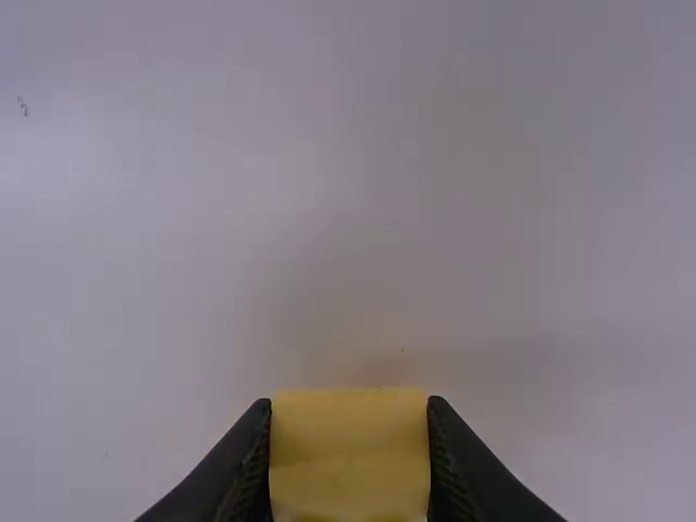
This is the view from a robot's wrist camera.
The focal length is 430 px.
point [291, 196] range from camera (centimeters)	10.0
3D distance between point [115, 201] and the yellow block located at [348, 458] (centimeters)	8.2
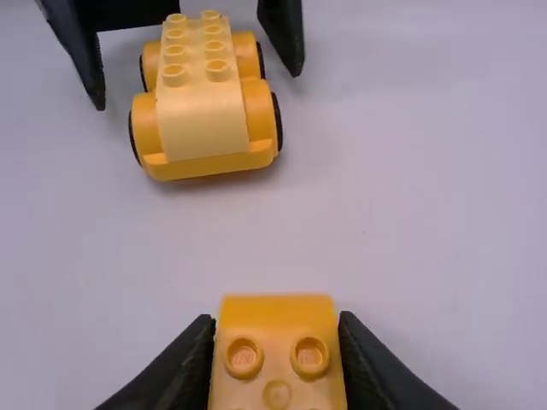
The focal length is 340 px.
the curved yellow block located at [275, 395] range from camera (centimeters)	7.6
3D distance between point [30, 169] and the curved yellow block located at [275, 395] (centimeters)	15.5
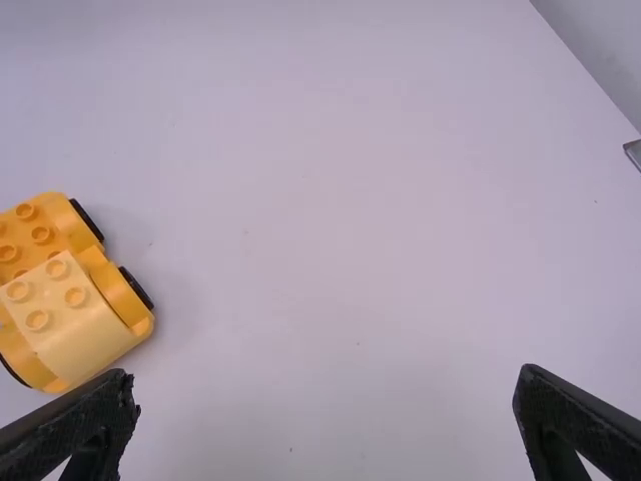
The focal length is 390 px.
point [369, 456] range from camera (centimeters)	19.7
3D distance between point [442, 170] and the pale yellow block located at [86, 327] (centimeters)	23.7
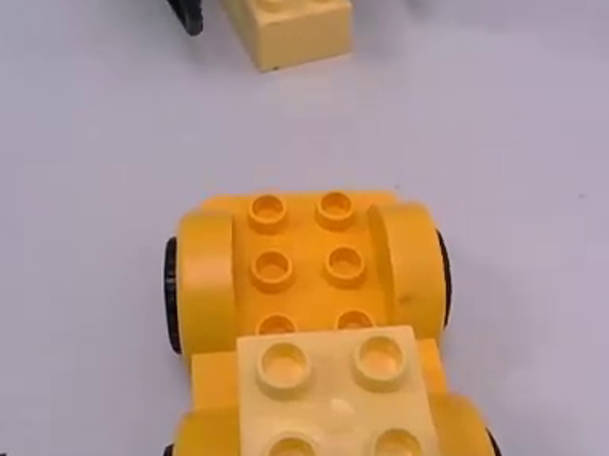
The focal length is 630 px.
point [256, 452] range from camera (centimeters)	9.7
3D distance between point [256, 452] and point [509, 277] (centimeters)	9.7
